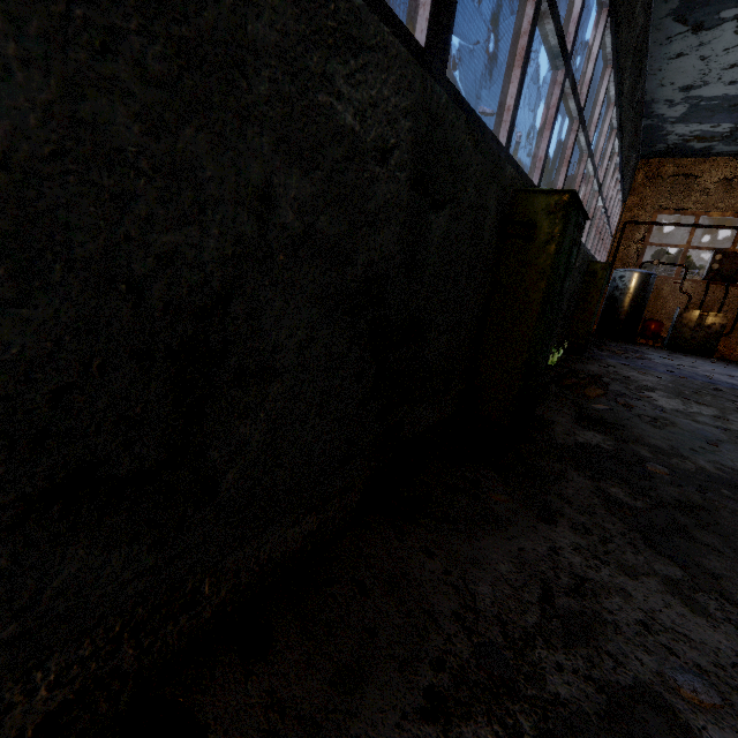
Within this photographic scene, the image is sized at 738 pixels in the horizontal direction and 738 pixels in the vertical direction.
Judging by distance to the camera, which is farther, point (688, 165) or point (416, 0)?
point (688, 165)

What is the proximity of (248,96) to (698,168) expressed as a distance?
18758 mm

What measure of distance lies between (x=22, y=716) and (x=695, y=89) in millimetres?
14713

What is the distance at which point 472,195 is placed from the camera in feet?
8.43

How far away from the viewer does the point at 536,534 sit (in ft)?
8.72

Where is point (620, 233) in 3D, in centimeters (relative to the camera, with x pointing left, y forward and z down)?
(-995, 1458, -535)

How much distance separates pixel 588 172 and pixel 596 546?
6.78 metres

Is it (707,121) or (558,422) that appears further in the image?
(707,121)

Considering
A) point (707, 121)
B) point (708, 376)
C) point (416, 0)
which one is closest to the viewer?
point (416, 0)

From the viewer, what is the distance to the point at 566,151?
4840 millimetres

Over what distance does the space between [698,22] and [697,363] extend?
29.5ft

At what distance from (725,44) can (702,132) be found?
16.4 ft

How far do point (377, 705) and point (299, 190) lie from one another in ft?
6.69

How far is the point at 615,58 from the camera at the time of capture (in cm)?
549

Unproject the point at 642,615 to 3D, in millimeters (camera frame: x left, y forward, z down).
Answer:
(-1564, 2107, 1406)

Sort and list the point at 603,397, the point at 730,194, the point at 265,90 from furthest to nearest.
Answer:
the point at 730,194 > the point at 603,397 > the point at 265,90

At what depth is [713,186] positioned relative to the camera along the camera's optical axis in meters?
13.4

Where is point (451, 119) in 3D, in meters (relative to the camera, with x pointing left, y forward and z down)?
(-0.46, 2.07, -1.40)

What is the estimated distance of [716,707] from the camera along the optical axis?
5.47 ft

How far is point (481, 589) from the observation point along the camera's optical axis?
83.5 inches

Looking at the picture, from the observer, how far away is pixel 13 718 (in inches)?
40.4

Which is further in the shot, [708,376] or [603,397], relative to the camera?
[708,376]

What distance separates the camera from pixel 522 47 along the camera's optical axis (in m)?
2.74
